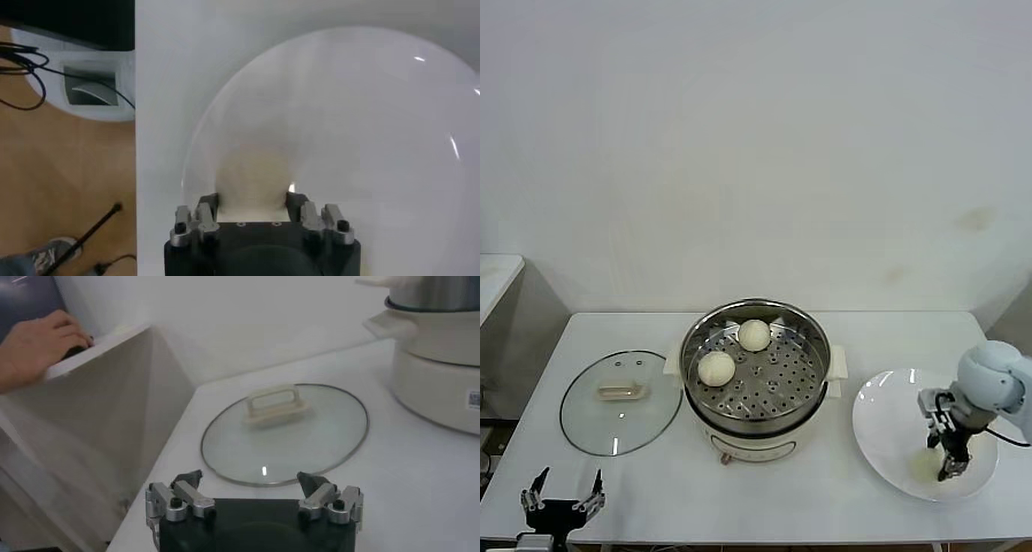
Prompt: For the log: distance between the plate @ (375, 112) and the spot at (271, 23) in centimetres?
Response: 13.3 centimetres

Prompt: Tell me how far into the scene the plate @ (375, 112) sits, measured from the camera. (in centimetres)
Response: 23.4 centimetres

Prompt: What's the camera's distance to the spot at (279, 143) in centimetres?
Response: 24.5 centimetres

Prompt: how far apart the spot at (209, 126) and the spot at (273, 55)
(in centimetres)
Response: 8.6 centimetres

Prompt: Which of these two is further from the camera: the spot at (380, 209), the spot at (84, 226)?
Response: the spot at (84, 226)

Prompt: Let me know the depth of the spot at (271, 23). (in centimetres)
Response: 24.3 centimetres

